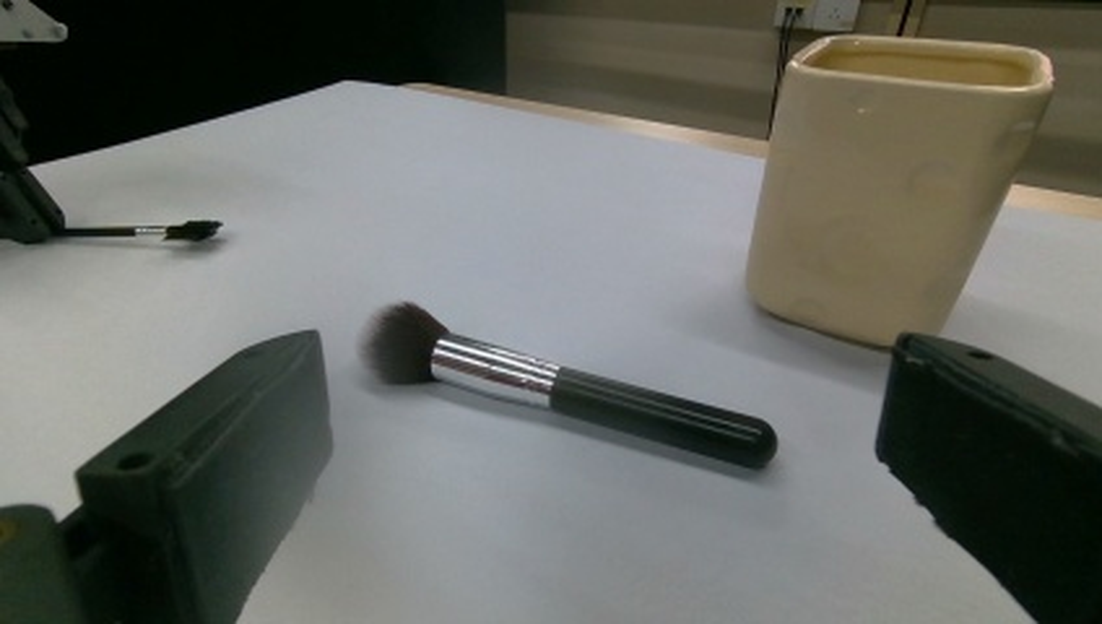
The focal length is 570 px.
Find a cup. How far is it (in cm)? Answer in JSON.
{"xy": [897, 183], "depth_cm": 19.8}
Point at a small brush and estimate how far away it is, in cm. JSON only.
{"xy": [144, 232], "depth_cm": 34.5}
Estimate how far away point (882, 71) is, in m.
0.249
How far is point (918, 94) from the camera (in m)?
0.182
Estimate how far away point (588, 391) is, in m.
0.205
